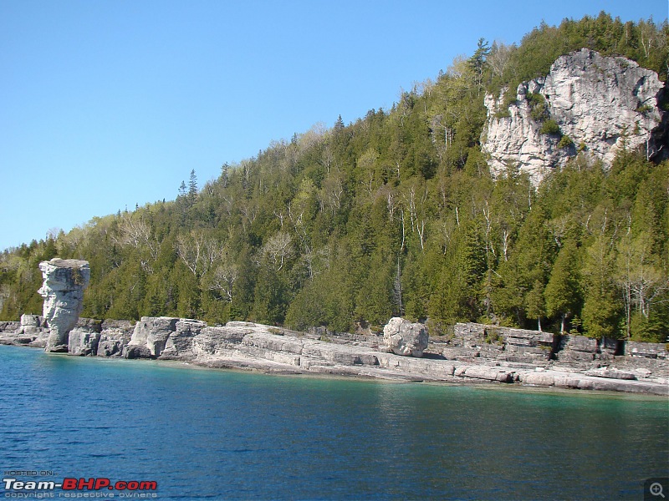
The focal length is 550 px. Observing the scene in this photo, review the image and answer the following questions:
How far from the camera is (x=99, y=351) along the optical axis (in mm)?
70562

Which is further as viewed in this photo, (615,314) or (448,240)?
(448,240)

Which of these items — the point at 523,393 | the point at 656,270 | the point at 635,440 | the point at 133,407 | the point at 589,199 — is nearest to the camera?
the point at 635,440

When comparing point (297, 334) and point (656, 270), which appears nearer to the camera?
point (656, 270)

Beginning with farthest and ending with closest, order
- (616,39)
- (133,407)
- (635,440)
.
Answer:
(616,39)
(133,407)
(635,440)

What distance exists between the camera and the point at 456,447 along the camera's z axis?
958 inches

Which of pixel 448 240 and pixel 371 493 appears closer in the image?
pixel 371 493

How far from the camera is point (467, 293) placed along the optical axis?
5769cm

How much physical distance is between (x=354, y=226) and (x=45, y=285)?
144 ft

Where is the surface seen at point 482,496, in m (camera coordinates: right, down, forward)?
(5.04, 8.40, 18.67)

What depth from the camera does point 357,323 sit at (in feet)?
218

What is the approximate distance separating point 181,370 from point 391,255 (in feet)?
90.9

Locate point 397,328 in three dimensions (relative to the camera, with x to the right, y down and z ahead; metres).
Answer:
(6.04, 7.48, 52.38)

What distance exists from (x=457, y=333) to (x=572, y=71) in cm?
3975

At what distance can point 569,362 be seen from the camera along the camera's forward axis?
1918 inches

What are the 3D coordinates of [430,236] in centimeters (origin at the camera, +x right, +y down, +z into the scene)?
(1198, -173, 6850)

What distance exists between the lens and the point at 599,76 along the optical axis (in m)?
69.8

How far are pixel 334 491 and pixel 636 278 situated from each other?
3972 centimetres

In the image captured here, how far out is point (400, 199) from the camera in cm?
7644

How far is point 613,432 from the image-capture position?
27578 mm

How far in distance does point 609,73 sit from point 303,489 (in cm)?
6886

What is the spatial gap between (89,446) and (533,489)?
18.8 metres

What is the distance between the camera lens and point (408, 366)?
5006 centimetres
